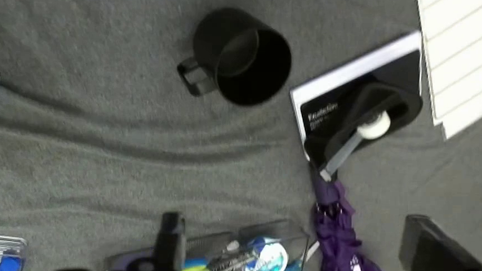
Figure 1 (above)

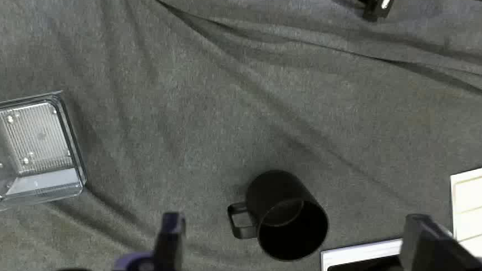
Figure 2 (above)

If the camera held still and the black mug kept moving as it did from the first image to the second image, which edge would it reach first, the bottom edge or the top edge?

the bottom edge

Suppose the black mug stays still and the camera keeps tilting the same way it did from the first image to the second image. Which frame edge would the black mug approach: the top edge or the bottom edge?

the bottom edge

